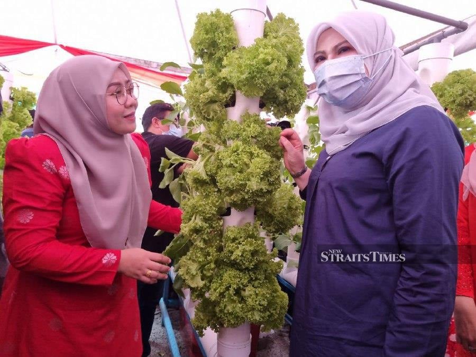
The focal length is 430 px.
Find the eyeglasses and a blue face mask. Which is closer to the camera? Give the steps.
Eyeglasses: at (125, 92), depth ≈ 133.0 cm
Blue face mask: at (345, 80), depth ≈ 119.7 cm
Compare the depths: 119.7 < 133.0
Closer: blue face mask
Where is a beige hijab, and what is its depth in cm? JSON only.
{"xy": [95, 152], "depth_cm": 128.6}
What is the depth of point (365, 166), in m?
1.091
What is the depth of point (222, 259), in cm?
134.6
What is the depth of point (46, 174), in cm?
115.5
